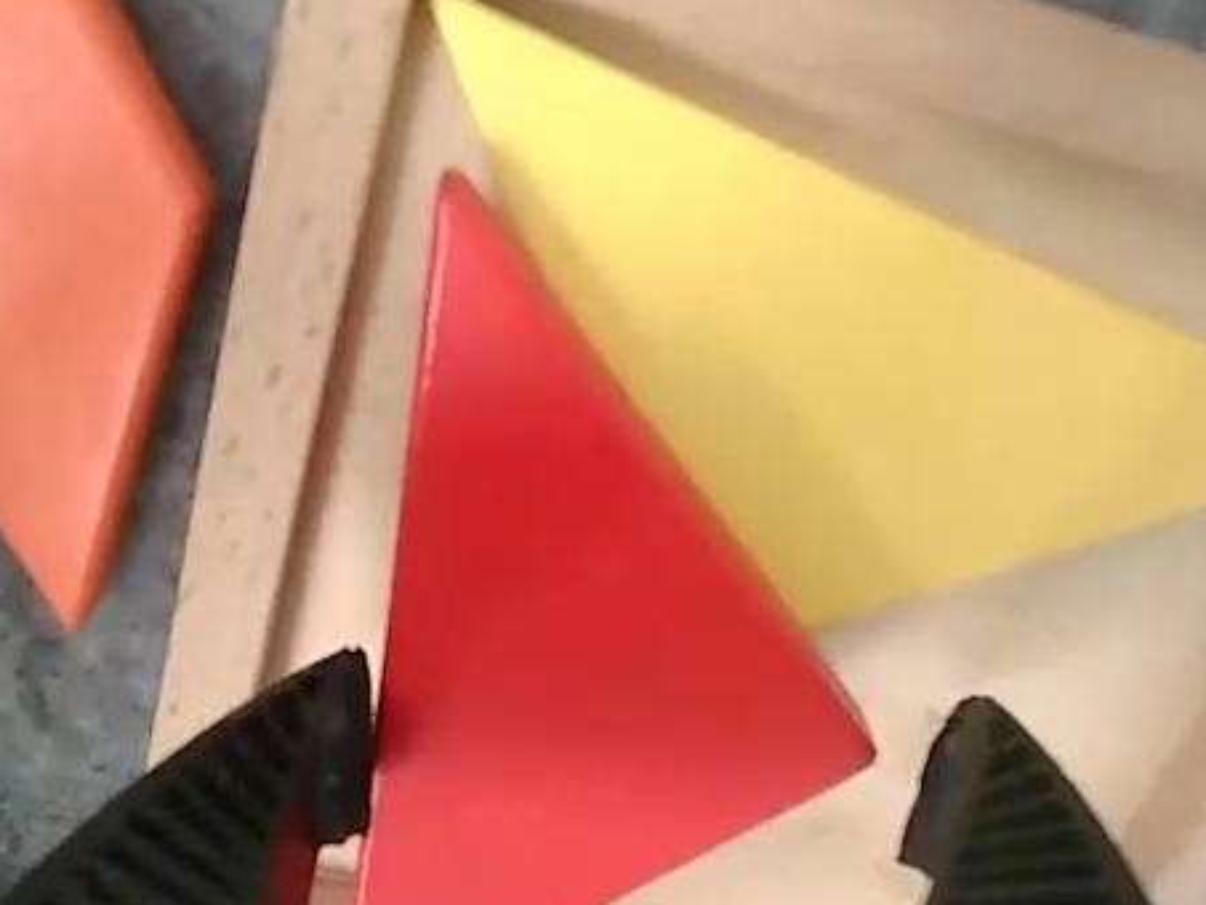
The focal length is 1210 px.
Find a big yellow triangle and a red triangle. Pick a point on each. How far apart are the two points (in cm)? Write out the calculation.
Big yellow triangle: pixel (906, 411), depth ≈ 11.6 cm
Red triangle: pixel (605, 696), depth ≈ 11.1 cm
Gap in the image plane ≈ 3.9 cm
Depth gap = 11.6 - 11.1 = 0.5 cm
Total distance = √(gap in the image plane² + depth gap²) = √(3.9² + 0.5²) = 3.9 cm
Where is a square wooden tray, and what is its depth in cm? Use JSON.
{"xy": [1138, 163], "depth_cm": 10.6}
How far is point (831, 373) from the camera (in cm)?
11.5
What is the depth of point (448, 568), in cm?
10.6
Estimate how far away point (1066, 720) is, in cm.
13.7
